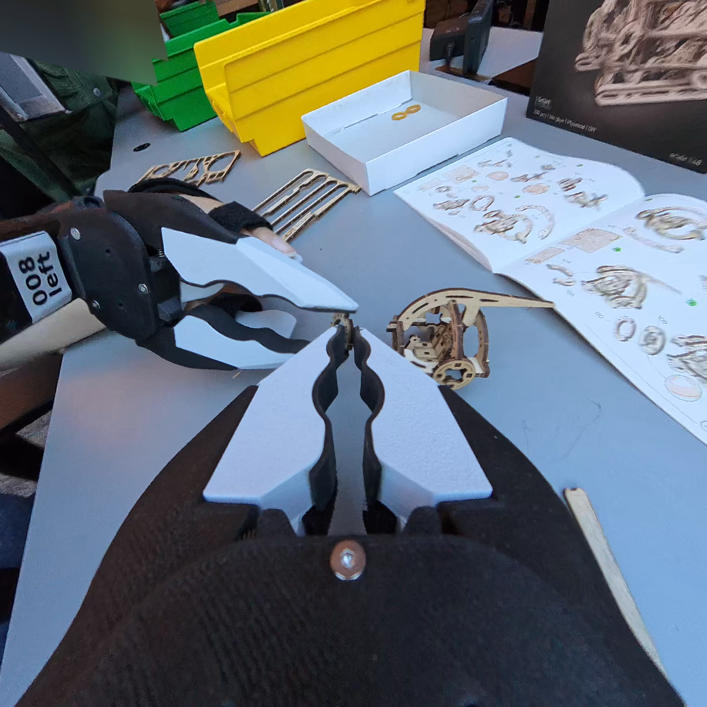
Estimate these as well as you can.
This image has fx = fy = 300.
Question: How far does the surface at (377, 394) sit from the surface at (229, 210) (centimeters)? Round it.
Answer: 14 centimeters

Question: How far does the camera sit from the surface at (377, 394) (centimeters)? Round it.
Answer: 9 centimeters

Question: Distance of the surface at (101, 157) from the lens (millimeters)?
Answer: 822 millimeters

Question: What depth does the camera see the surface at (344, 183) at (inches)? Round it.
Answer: 13 inches

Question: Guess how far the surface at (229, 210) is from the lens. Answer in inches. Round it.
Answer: 6 inches

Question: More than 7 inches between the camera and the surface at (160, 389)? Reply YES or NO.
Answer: YES

